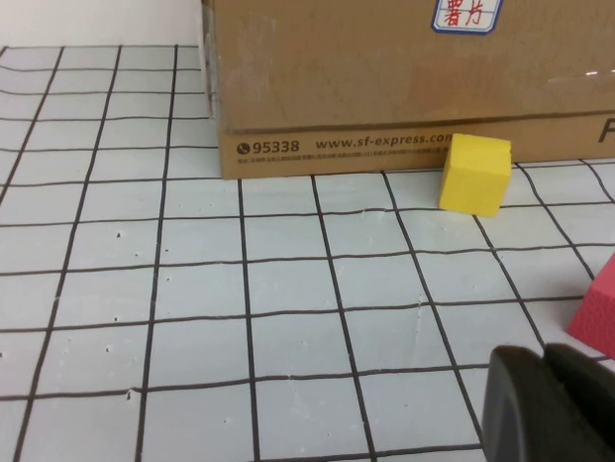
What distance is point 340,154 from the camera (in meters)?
0.389

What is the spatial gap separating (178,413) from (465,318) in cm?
15.0

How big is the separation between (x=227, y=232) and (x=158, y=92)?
0.182m

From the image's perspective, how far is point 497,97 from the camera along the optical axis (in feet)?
1.236

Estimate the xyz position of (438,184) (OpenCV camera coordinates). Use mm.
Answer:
(86, -30, 397)

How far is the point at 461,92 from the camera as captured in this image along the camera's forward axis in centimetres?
36.9

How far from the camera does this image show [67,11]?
20.15 inches

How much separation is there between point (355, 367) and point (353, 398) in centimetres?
1.7

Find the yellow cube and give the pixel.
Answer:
[474,173]

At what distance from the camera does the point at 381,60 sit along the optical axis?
0.345 m

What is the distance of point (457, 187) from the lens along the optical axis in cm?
36.5

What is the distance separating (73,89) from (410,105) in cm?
27.0

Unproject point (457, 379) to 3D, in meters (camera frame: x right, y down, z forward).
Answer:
(0.070, 0.069, 0.281)

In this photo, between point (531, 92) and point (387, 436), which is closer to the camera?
point (387, 436)

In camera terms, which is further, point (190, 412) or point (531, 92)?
point (531, 92)

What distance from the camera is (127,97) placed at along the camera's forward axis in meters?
0.470

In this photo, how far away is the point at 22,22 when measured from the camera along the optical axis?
0.512m

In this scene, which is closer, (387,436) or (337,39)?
(387,436)
